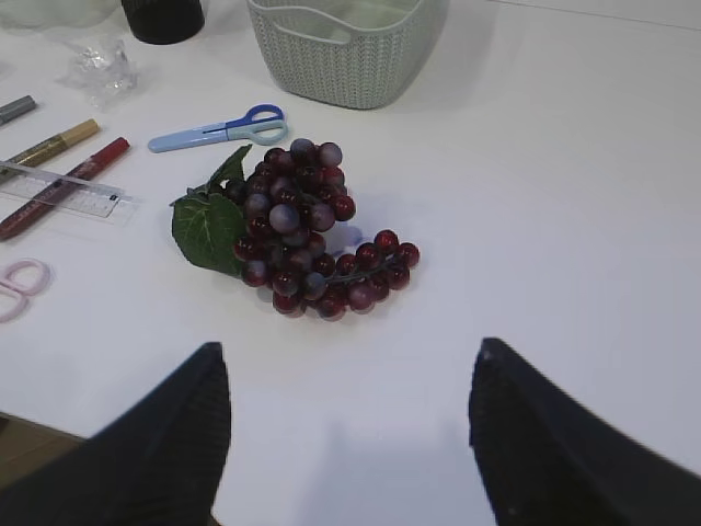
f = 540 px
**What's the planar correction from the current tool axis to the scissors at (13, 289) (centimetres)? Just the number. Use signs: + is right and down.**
-23.5, 11.8

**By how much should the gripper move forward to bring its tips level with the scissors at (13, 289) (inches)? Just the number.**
9.7

